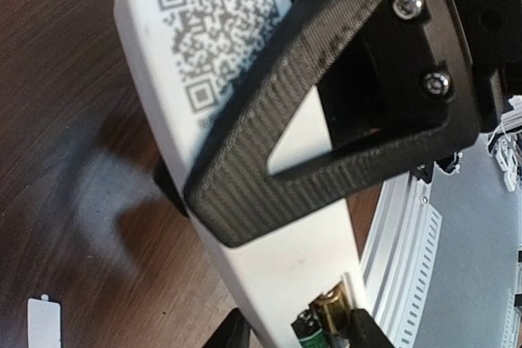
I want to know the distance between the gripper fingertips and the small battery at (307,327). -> Straight-line range from the fingertips to the small battery at (307,327): 0.016 meters.
